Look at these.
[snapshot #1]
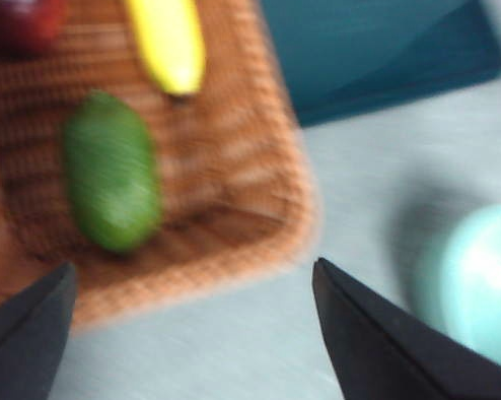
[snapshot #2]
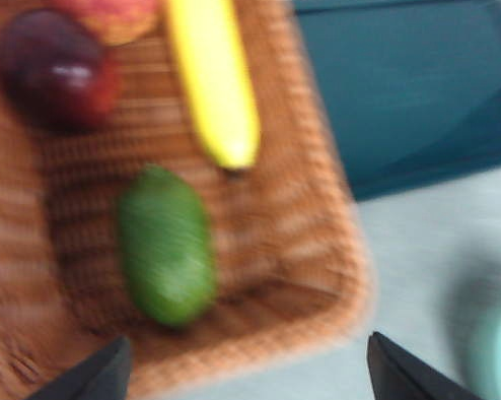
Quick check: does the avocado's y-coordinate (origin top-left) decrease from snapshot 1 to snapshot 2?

no

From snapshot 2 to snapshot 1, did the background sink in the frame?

no

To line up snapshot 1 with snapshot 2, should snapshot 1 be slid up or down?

down

